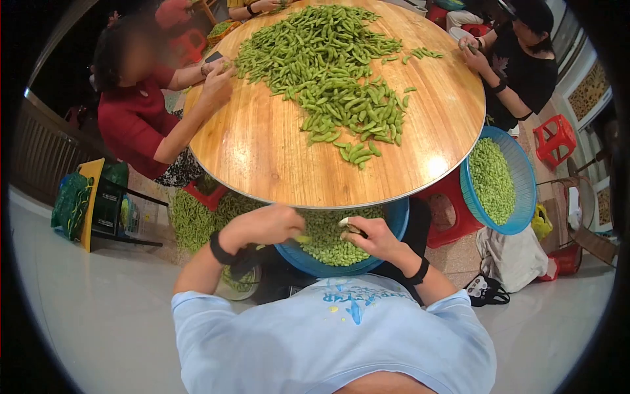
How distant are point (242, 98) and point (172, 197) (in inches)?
52.07

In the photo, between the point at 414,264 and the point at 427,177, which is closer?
the point at 414,264

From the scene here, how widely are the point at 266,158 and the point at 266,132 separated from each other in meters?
0.077

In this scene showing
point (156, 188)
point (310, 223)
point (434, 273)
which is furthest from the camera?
point (156, 188)

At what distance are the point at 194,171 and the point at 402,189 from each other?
83.7 cm

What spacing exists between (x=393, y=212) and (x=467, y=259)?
0.836 metres

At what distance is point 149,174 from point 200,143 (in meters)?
0.500

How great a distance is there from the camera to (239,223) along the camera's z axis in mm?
293

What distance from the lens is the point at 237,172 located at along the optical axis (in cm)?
47.6

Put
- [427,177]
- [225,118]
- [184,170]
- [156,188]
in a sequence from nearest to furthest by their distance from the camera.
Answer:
[427,177] → [225,118] → [184,170] → [156,188]

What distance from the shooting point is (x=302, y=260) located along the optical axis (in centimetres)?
54.1

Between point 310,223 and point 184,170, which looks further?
point 184,170

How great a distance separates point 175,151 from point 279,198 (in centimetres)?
39.5

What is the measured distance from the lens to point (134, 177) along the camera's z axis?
1.535 meters

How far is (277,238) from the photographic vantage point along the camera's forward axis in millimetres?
314

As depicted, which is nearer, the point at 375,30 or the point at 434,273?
the point at 434,273

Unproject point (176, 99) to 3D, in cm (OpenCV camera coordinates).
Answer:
(-156.1, -99.9, 165.7)

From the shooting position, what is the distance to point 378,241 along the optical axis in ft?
1.110

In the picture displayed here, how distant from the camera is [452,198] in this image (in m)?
0.712

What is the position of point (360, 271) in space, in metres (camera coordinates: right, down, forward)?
(0.112, 0.214, 0.496)

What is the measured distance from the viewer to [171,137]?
481mm

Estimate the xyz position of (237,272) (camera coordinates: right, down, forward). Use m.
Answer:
(-0.147, 0.149, 0.322)

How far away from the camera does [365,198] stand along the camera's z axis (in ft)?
1.374
